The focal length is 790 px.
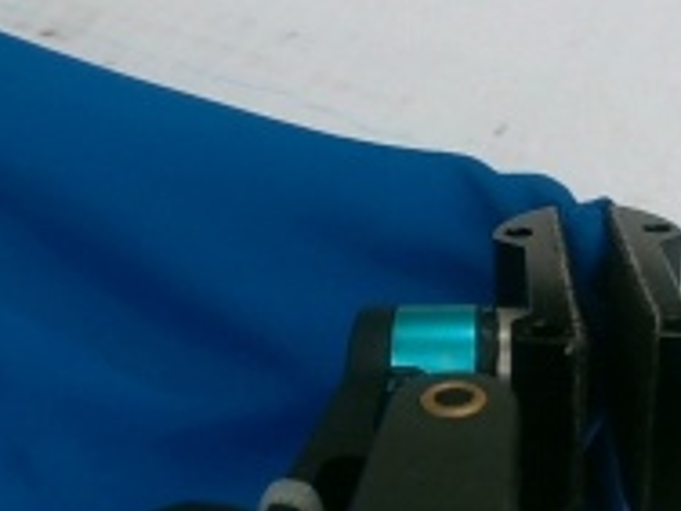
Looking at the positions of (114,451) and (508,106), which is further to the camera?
(508,106)

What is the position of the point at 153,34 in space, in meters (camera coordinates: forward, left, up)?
(0.256, 0.054, 0.067)

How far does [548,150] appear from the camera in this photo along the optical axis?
18.5 centimetres

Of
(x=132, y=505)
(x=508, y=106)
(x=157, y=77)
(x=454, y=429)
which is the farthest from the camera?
(x=157, y=77)

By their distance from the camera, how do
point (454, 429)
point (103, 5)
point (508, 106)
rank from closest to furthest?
point (454, 429) < point (508, 106) < point (103, 5)

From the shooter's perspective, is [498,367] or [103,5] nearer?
[498,367]

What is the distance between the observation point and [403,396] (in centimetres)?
7.4

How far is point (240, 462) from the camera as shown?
156mm

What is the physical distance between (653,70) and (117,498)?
155 millimetres

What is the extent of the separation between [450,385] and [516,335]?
13mm

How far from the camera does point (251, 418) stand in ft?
0.528

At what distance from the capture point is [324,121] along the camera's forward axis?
0.697 ft

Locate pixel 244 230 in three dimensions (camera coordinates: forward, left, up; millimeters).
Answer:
(177, 20, 5)

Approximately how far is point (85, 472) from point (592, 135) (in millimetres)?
131

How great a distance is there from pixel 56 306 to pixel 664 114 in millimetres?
147

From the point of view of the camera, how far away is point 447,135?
0.645 feet

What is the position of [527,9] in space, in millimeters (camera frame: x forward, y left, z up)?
(216, -52, 69)

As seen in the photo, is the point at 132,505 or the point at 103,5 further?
the point at 103,5

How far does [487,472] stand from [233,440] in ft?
0.345

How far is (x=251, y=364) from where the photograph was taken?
167 mm

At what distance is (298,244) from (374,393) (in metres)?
0.091

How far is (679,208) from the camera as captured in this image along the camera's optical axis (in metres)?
0.164

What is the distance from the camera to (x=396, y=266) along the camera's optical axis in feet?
0.543
